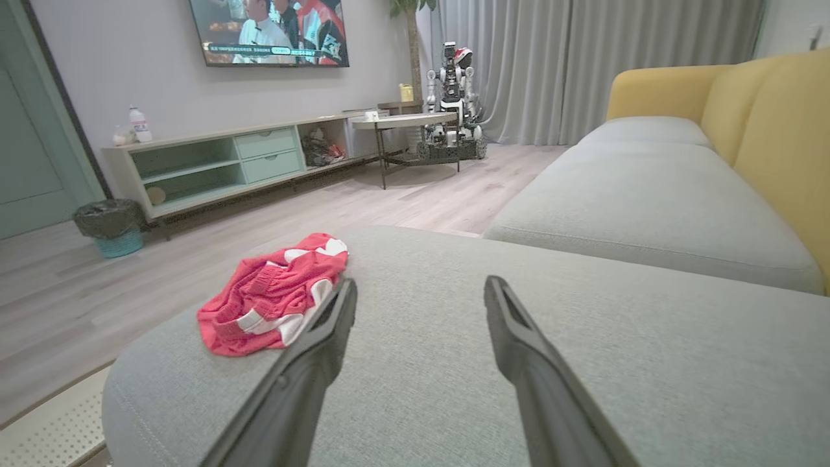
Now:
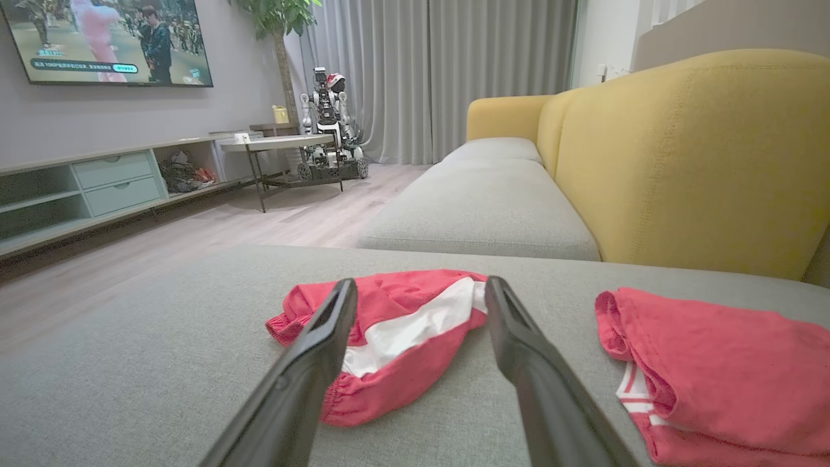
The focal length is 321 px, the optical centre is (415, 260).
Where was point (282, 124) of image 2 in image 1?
[407, 102]
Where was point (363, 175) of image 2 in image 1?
[481, 155]
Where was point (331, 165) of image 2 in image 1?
[449, 144]
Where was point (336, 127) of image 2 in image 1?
[459, 105]
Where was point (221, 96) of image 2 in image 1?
[355, 76]
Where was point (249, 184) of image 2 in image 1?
[373, 161]
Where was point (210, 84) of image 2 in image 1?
[347, 64]
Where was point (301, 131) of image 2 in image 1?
[424, 109]
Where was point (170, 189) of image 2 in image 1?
[307, 163]
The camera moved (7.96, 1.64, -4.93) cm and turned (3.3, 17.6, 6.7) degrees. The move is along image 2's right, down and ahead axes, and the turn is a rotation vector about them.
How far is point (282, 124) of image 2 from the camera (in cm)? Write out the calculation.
Same point in image 1: (407, 102)
Lens distortion: small
With the camera's turn undone = (407, 102) rotated by (-3.3, -17.6, -6.7) degrees = (287, 123)
Parallax in x = 287 - 282 = 5 px, too small to triangulate
Estimated depth ≈ 301.5 cm
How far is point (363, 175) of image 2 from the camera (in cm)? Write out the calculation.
Same point in image 1: (481, 155)
Lens distortion: small
With the camera's turn undone = (481, 155) rotated by (-3.3, -17.6, -6.7) degrees = (370, 175)
Parallax in x = 370 - 363 = 7 px, too small to triangulate
Estimated depth ≈ 325.1 cm
